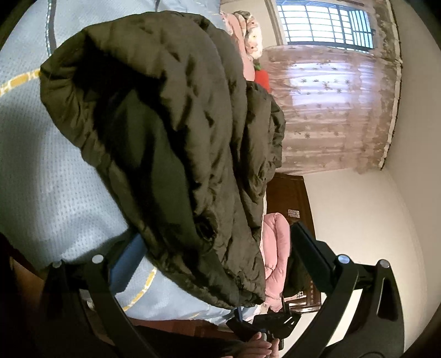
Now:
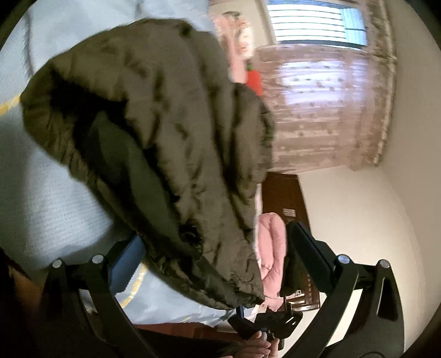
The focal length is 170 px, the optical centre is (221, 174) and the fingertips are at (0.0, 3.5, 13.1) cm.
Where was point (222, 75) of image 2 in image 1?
[237, 71]
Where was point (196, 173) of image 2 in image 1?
[214, 164]
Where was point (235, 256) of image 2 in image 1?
[244, 252]
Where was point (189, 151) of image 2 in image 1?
[212, 139]
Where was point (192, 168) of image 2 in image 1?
[212, 157]
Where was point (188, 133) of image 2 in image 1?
[214, 121]
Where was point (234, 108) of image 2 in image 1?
[247, 104]
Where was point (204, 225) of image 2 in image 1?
[218, 217]
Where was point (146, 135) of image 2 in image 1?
[178, 116]
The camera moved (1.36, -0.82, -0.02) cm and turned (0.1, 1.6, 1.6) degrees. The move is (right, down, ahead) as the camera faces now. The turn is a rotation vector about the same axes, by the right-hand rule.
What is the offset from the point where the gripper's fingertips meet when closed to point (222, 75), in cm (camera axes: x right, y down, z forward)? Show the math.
Same point in image 1: (237, 71)
Lens distortion: too large to triangulate
Depth ≈ 26.4 cm
Right of the camera ≈ 0.2 cm
Down from the camera ≈ -17.5 cm
Offset = (right, down, depth) - fingertips = (0.2, -17.5, 26.4) - (0.0, 3.5, 13.1) = (0.2, -21.0, 13.3) cm
Would closing now pinch that exact spot? no
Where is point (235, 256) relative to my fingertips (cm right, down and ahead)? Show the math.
Same point in image 1: (244, 252)
Lens distortion: small
Without the rotation = (244, 252) rotated by (-0.1, -1.6, -1.6) degrees = (241, 251)
Parallax in x = 241 - 235 = 6 px, too small to triangulate
Depth ≈ 29.8 cm
Right of the camera ≈ 2.8 cm
Down from the camera ≈ 15.6 cm
Offset = (right, down, depth) - fingertips = (2.8, 15.6, 29.8) - (0.0, 3.5, 13.1) = (2.8, 12.1, 16.7) cm
Would closing now pinch that exact spot? no
